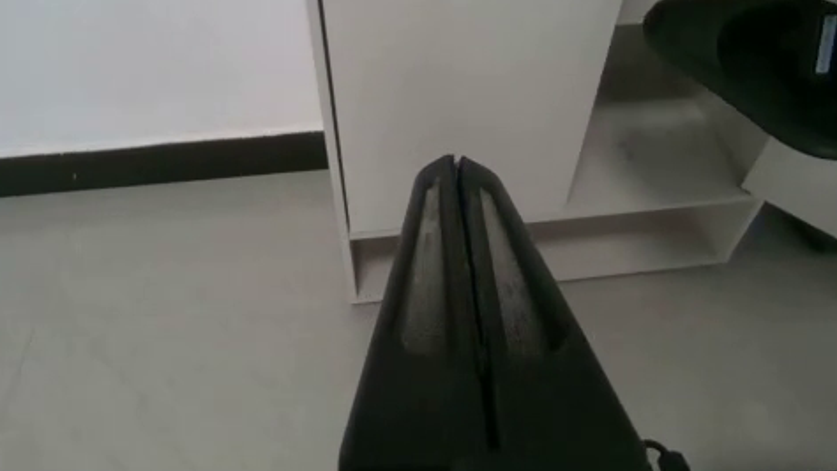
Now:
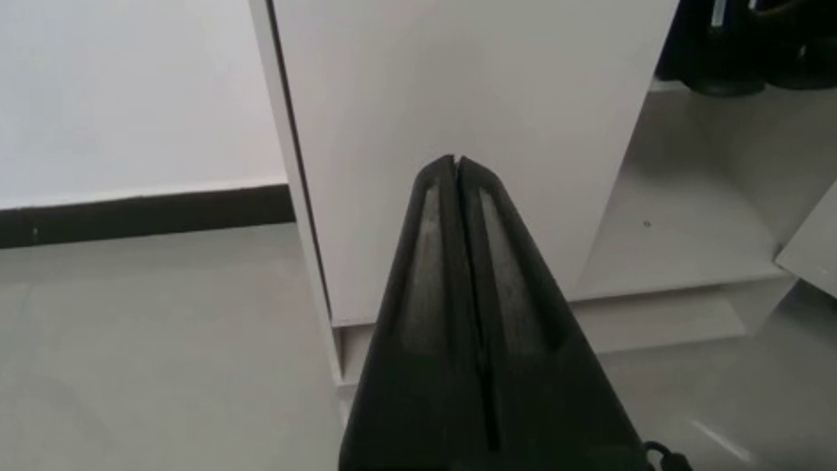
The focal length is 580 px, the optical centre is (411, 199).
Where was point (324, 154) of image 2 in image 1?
[354, 63]
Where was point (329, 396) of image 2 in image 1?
[343, 314]
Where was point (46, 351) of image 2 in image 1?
[89, 280]
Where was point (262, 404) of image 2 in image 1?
[287, 321]
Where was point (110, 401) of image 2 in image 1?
[150, 320]
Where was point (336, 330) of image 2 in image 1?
[353, 244]
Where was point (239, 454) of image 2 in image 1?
[268, 361]
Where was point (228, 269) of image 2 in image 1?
[252, 208]
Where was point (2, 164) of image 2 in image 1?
[49, 111]
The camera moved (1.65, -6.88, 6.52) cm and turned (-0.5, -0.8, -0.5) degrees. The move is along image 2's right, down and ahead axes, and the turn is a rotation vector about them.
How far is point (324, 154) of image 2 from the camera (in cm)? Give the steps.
In image 1: (354, 63)
Lens distortion: small
Without the rotation = (354, 63) rotated by (0.5, 0.8, 0.5) degrees = (363, 57)
Parallax in y = 57 - 154 = -97 px
Pixels from centre = 57 - 199 = -142 px
Depth = (focal length × move down - pixels from centre × move ahead) / parallax = (580 × (-6.88) - (-142) × 6.52) / (-97) = (-3990.4 - (-925.84)) / (-97) = -3064.56 / (-97) = 31.6 cm
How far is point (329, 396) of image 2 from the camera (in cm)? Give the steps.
In image 1: (343, 314)
Lens distortion: small
Without the rotation = (343, 314) rotated by (0.5, 0.8, 0.5) degrees = (350, 308)
Parallax in y = 308 - 396 = -88 px
Pixels from centre = 308 - 199 = 109 px
Depth = (focal length × move down - pixels from centre × move ahead) / parallax = (580 × (-6.88) - 109 × 6.52) / (-88) = (-3990.4 - 710.68) / (-88) = -4701.08 / (-88) = 53.4 cm
